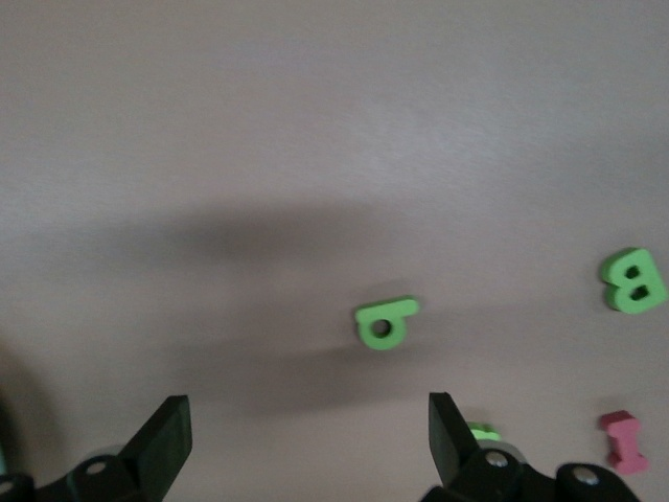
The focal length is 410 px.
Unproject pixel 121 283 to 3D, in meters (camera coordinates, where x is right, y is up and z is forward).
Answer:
(-0.116, -0.017, 0.218)

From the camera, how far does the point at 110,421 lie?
0.753 ft

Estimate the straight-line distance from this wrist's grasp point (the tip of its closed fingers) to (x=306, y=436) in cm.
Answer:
7.8

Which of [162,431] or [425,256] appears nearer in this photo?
[162,431]

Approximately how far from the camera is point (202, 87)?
0.665 feet

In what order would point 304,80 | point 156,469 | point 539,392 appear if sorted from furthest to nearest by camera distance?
point 539,392, point 304,80, point 156,469

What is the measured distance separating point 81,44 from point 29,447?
0.23 m

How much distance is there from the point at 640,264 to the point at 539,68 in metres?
0.11

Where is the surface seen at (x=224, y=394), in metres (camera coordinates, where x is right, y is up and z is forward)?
(-0.063, -0.079, 0.226)

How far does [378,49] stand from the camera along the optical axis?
19.9 centimetres

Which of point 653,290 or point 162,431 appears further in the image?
point 653,290

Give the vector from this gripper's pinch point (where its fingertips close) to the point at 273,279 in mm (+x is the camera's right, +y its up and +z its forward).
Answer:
(-23, 45, 52)

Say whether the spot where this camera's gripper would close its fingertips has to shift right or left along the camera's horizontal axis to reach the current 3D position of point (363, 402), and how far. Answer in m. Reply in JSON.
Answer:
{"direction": "right", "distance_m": 0.026}

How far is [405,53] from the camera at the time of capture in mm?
199

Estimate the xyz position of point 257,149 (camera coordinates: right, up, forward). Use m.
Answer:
(-0.040, 0.053, 0.206)

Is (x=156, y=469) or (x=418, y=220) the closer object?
(x=156, y=469)

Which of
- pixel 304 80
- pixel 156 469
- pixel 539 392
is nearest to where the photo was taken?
pixel 156 469

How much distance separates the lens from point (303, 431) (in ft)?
0.75

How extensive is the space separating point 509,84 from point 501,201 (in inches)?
2.28

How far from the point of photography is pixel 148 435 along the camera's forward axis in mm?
119

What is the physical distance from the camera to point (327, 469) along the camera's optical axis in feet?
0.76

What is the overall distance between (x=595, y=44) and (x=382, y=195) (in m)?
0.13

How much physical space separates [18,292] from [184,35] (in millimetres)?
165

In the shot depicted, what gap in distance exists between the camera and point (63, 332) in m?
0.22

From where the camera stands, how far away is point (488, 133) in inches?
8.00

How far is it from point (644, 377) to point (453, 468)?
6.71 inches

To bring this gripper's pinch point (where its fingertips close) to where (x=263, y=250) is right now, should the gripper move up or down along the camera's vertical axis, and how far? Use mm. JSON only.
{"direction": "up", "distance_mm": 61}
